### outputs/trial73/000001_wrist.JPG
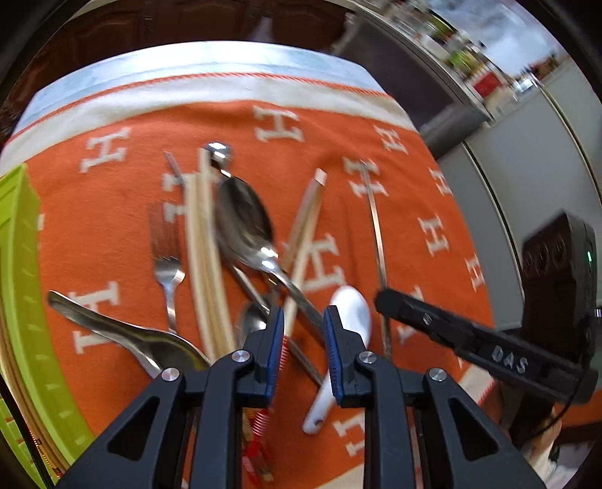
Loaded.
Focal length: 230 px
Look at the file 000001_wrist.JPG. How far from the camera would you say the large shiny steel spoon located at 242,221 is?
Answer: 0.141 m.
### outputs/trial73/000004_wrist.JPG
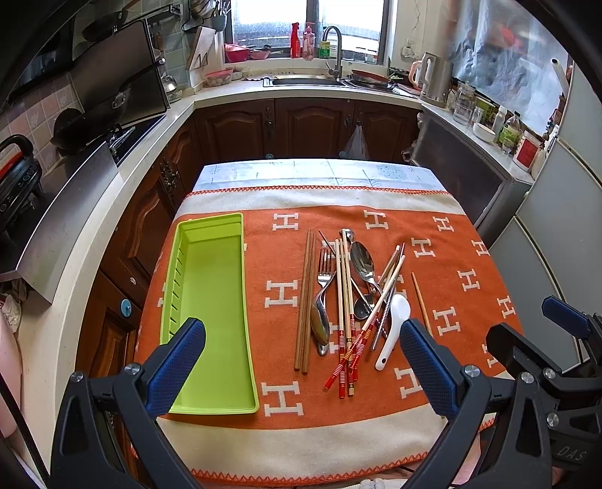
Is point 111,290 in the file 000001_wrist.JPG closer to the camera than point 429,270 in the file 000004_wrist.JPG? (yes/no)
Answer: Yes.
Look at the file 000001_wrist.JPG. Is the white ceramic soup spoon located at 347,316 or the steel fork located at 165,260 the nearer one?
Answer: The steel fork.
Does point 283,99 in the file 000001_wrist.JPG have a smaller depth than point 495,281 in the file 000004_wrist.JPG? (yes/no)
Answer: Yes.
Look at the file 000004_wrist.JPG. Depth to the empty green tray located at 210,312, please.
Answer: 0.313 m.
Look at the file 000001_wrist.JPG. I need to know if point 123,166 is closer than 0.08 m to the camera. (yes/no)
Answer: No.
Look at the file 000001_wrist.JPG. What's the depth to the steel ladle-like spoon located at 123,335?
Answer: 0.113 m.
